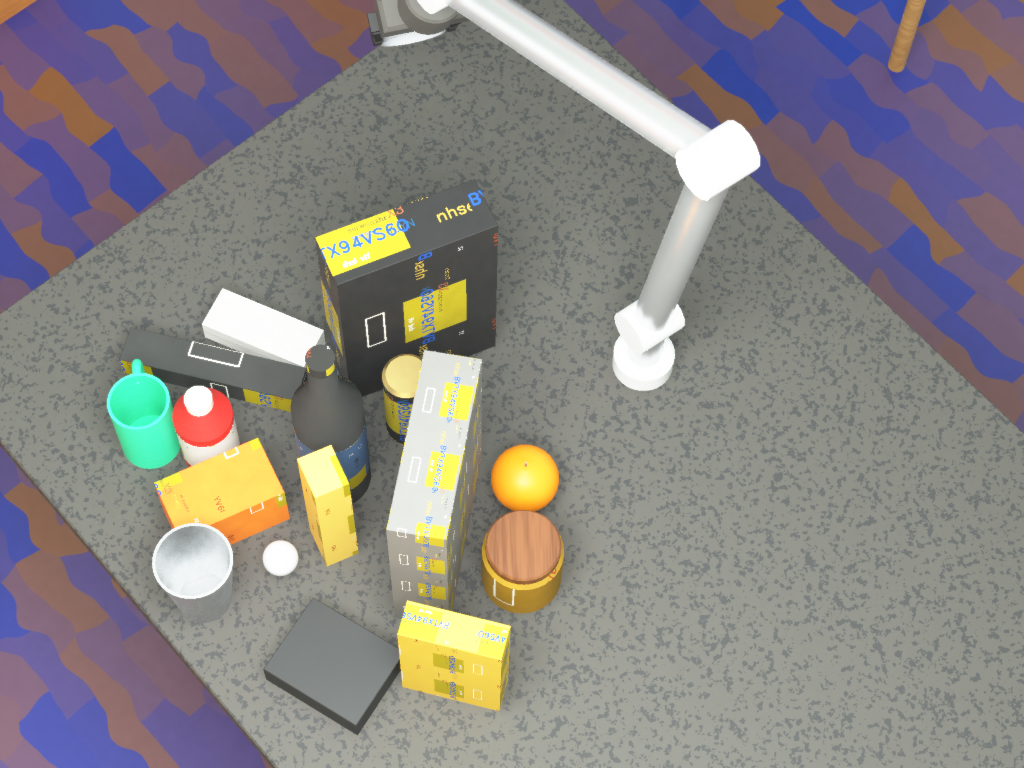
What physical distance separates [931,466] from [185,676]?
1212 millimetres

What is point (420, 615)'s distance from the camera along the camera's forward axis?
215.3 cm

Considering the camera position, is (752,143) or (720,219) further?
(720,219)

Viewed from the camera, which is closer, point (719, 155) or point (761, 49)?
point (719, 155)

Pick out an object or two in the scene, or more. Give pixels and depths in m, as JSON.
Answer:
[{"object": "bottle", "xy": [332, 418], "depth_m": 2.205}]

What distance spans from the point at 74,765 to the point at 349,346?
1029mm

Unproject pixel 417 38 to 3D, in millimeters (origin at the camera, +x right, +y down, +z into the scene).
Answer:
(-113, -413, 2563)

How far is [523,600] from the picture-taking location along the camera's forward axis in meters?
2.297

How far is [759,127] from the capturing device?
3.524 m

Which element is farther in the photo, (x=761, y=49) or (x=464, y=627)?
(x=761, y=49)

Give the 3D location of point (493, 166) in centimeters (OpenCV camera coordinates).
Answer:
(-2.2, -26.2, 258.4)

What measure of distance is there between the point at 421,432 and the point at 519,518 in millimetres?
193

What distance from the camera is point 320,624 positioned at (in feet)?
7.522

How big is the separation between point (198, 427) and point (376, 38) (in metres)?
0.503

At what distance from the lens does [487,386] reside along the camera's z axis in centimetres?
245.8

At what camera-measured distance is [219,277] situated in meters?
2.513

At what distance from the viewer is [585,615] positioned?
2.341m

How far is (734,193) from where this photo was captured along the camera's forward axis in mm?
2573
